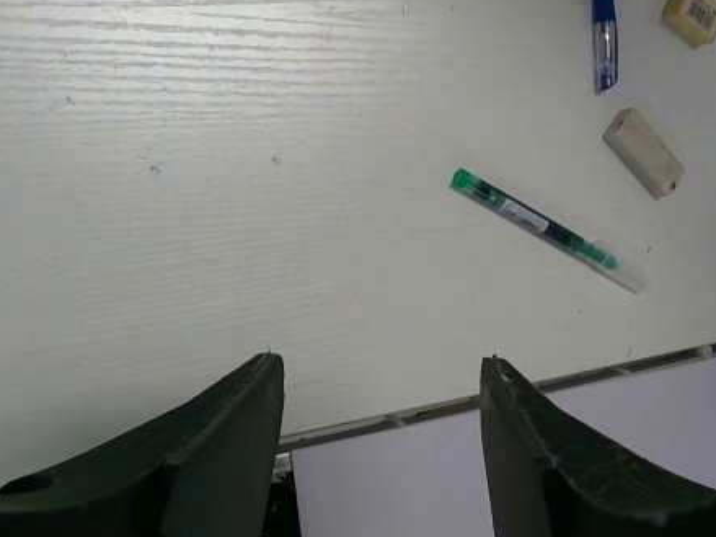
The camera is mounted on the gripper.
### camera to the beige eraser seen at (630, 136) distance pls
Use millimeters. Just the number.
359

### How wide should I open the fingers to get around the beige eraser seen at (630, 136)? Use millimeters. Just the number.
24

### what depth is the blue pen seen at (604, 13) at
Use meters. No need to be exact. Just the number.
0.35

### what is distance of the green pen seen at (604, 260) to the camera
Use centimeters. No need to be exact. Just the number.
37

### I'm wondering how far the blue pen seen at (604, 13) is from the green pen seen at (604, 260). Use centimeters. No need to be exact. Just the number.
14

